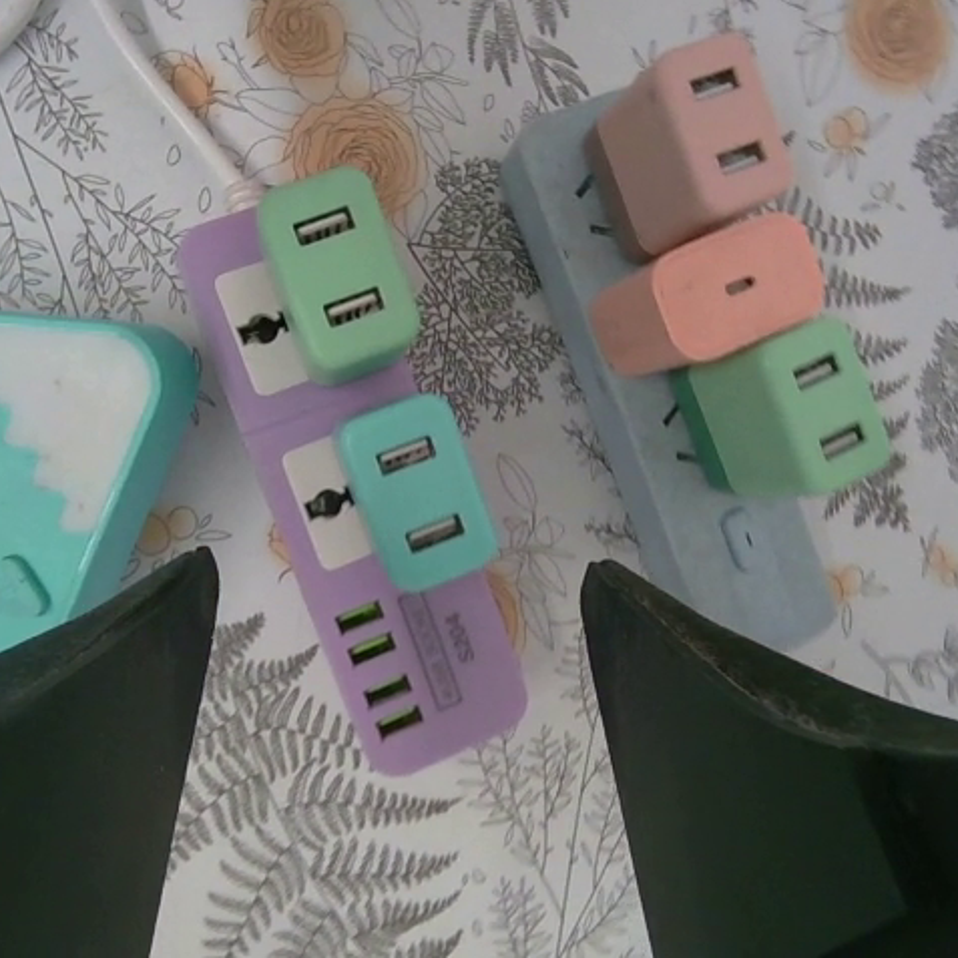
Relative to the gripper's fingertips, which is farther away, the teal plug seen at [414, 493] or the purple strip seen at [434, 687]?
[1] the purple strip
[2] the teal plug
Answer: 1
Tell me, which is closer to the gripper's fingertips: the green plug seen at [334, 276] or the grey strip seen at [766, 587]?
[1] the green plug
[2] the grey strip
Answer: 1
